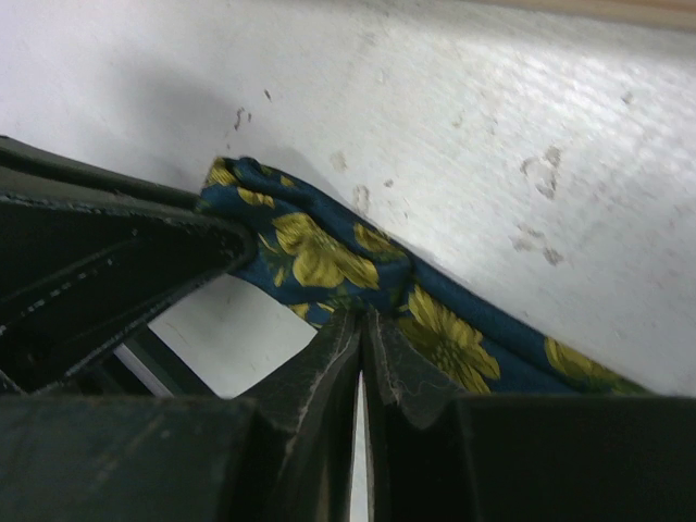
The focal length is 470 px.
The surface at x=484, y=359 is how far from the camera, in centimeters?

It's about 14.2cm away.

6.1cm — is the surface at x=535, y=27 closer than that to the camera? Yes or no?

no

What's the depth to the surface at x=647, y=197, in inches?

About 4.8in.

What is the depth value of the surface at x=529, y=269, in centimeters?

I'd estimate 13.8cm.

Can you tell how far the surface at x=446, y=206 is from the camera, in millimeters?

149mm.

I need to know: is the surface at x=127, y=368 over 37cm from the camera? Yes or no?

no

